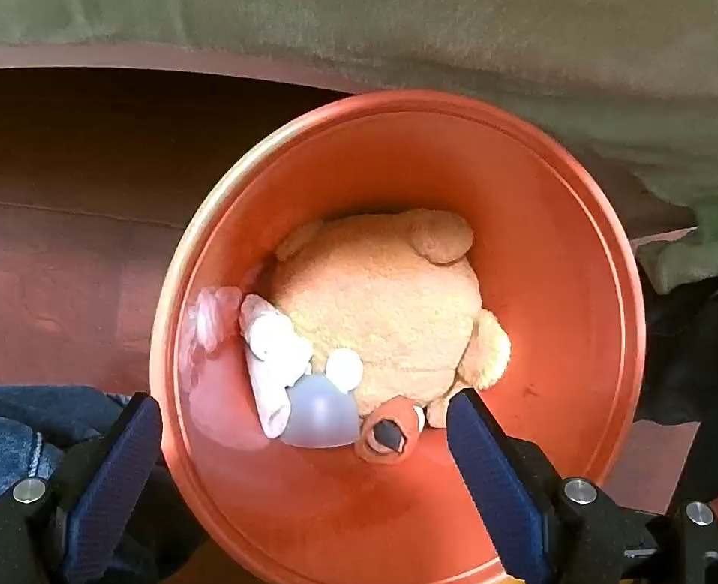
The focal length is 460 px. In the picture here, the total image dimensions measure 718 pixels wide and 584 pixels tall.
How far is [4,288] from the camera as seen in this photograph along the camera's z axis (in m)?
0.376

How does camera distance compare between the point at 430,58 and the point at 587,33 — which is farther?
the point at 430,58

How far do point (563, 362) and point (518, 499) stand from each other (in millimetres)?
211

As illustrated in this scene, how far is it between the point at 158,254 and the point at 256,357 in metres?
0.176

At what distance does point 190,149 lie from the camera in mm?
417

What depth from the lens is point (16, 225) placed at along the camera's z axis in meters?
0.380

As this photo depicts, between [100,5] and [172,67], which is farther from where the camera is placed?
[172,67]

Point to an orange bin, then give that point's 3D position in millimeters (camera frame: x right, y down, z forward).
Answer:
(566,216), at (110, -39, 225)

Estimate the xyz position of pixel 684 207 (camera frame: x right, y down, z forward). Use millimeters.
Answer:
(242, -59, 275)

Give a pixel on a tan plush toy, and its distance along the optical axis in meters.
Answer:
[379, 314], 0.322 meters

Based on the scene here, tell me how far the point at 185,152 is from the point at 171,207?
0.189 ft

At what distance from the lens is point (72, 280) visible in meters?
0.392

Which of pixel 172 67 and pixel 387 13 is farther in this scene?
pixel 172 67

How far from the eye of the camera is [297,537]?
7.96 inches

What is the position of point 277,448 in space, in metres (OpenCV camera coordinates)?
(-0.052, 0.104, 0.291)

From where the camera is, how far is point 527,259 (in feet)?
0.920

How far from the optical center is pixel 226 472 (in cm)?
20.2

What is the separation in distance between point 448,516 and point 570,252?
0.167m

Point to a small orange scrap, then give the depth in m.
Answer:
(386, 438), 0.335 m

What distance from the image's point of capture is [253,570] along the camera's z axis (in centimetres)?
16.3
